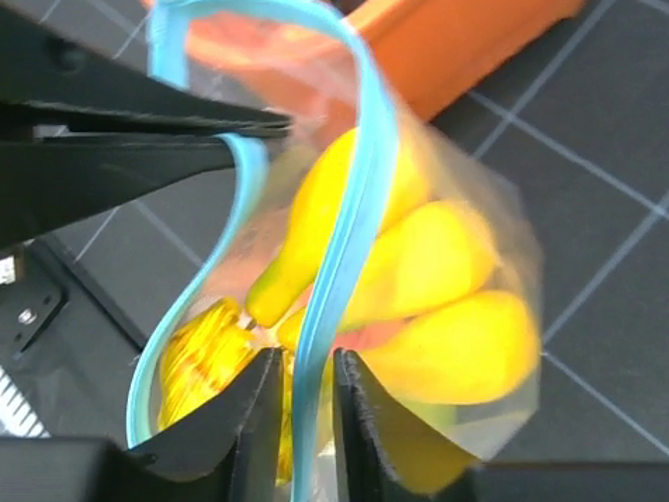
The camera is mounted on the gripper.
(1) Is the orange basket @ (440, 21) farther than 8 cm from the gripper's fingertips by straight-line distance?
a) Yes
b) No
Solution: a
(2) Is the straight-line separation between the bag @ (364, 256) and the gripper's fingertips more than 2 cm?
a) No
b) Yes
Solution: b
